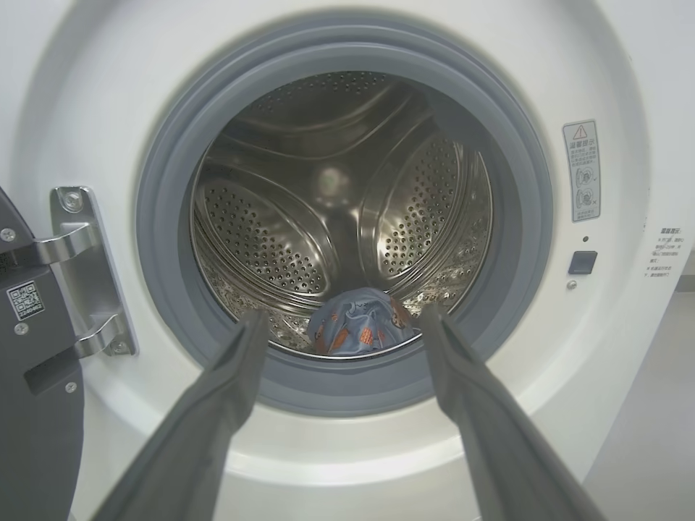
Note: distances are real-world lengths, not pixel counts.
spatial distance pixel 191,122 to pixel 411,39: 0.149 m
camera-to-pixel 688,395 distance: 0.747 m
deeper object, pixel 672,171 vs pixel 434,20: pixel 672,171
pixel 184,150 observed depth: 0.231 m
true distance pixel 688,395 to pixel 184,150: 1.068 m
